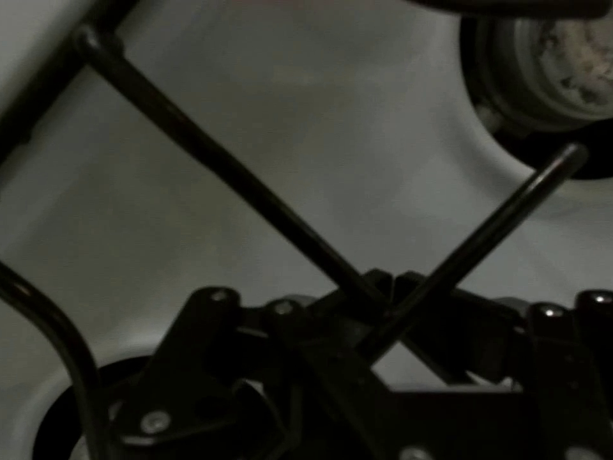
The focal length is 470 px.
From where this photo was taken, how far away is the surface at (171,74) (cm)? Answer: 14.8
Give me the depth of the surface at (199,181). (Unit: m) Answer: 0.161
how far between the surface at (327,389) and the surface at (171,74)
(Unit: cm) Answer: 11.1
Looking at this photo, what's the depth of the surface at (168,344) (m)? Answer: 0.107
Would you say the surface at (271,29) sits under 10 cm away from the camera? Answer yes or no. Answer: no
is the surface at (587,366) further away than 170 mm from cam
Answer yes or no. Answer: no
